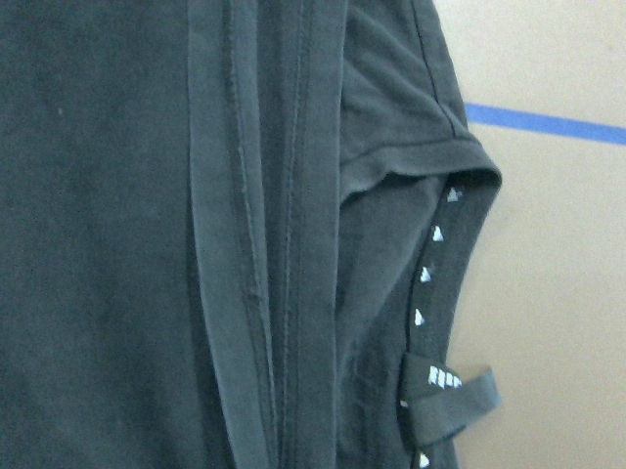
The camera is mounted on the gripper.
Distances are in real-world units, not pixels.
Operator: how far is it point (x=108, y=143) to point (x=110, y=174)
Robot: Somewhere around 1.3 centimeters.
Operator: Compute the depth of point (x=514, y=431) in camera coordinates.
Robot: The depth is 21.5 centimeters.
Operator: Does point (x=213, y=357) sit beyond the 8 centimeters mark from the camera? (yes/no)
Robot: yes
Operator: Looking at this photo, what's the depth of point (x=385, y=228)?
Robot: Looks like 20.3 centimeters.
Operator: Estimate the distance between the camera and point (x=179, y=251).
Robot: Maybe 18.3 centimeters.
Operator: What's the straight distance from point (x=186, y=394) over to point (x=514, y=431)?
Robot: It's about 15.4 centimeters.
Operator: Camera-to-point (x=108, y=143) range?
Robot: 18.2 centimeters.
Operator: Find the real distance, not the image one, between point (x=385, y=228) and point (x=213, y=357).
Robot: approx 9.2 centimeters
